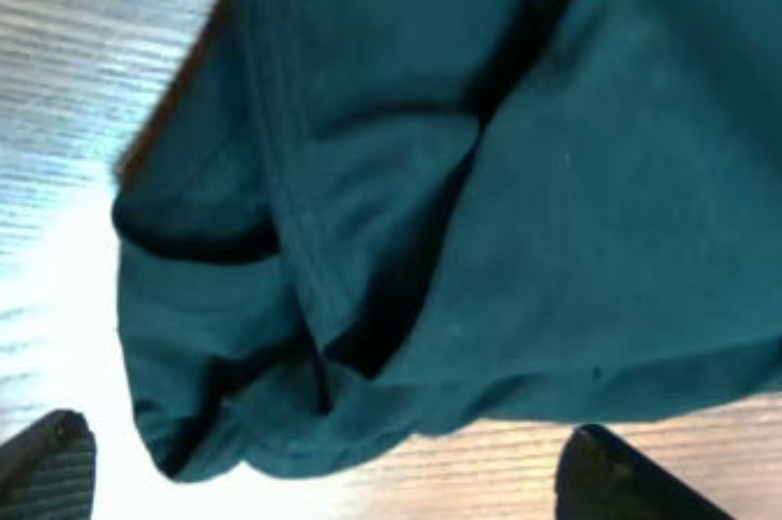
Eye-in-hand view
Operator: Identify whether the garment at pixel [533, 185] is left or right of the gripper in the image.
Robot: Right, that's it.
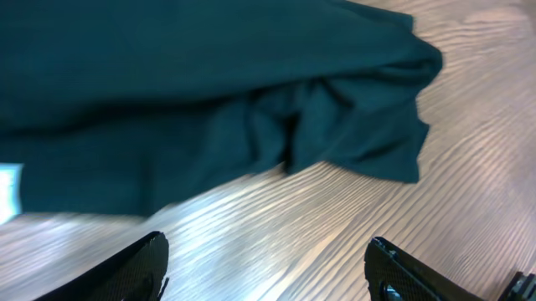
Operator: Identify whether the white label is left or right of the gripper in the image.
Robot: Left, that's it.
